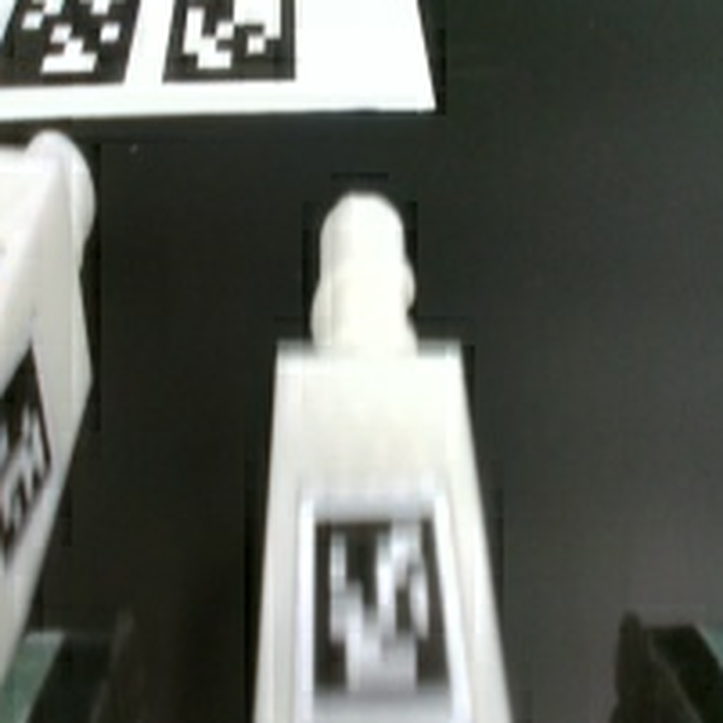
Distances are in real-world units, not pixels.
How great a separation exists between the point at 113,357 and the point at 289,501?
3.12 inches

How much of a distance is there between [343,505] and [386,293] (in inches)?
1.43

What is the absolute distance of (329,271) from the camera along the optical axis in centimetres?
12.7

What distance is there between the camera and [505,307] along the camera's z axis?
0.532ft

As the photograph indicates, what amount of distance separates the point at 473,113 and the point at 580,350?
0.226 feet

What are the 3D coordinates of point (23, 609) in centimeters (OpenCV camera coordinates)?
(-7.0, 2.9, 11.8)

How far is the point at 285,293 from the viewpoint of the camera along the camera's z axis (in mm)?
162

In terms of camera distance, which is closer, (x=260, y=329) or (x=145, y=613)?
(x=145, y=613)

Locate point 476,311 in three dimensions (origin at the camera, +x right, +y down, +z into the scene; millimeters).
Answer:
(33, -8, 161)

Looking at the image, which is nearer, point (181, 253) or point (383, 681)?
point (383, 681)

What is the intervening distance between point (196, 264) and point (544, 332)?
0.100 m

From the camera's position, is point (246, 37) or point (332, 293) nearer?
point (332, 293)

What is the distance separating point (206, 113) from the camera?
19.7cm

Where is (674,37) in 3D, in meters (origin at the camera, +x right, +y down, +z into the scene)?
(0.125, -0.073, 0.227)

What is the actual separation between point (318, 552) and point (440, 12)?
174 mm

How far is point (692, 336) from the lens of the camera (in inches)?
6.29

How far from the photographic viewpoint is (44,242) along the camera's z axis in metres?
0.124

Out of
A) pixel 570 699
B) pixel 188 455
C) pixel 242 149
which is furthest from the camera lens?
pixel 242 149

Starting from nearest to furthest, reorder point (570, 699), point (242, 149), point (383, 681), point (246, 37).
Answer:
point (383, 681) → point (570, 699) → point (242, 149) → point (246, 37)

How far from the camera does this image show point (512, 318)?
6.33 inches

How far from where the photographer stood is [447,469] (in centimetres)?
9.6

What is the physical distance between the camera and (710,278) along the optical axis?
0.170 m

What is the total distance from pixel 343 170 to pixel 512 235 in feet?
0.181
